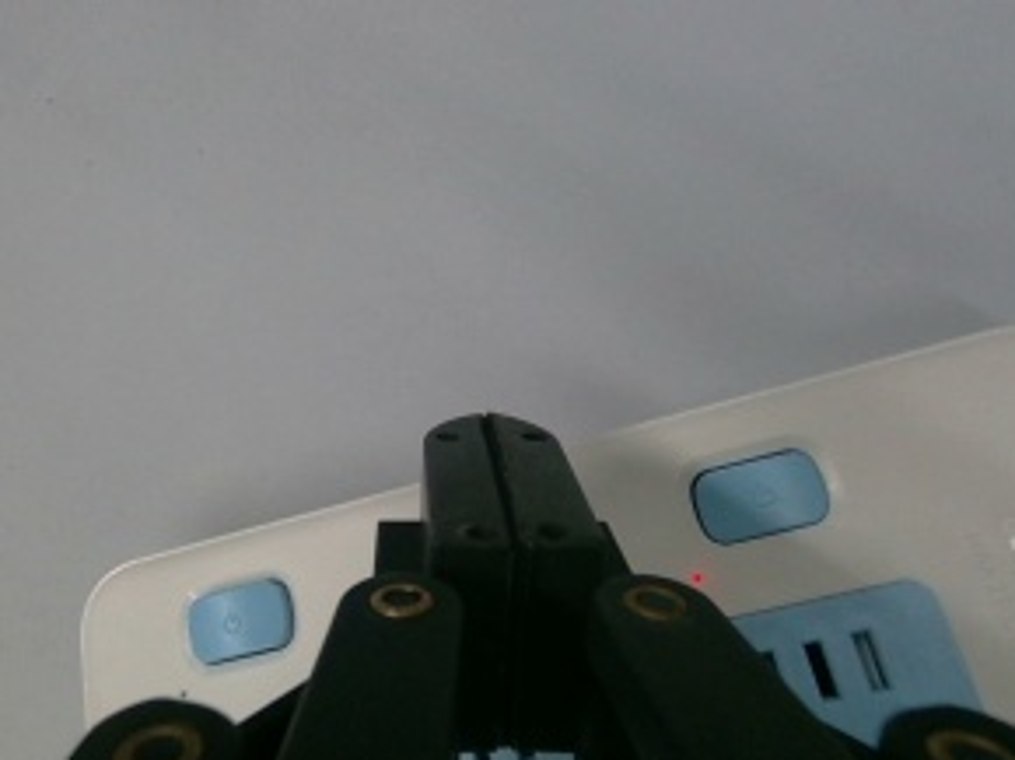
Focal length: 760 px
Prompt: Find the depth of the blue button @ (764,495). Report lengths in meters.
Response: Looks like 0.107 meters.

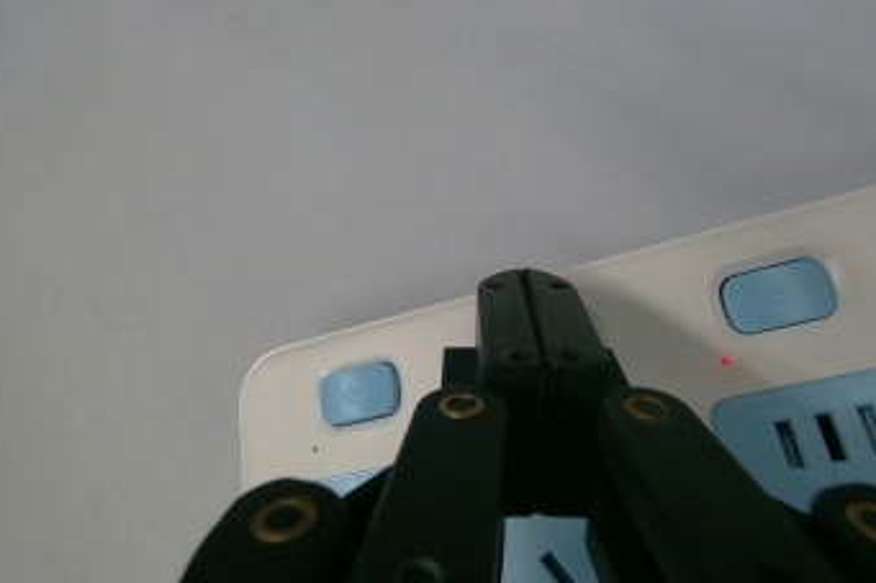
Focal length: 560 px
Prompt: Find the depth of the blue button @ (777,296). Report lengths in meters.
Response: Looks like 0.096 meters.

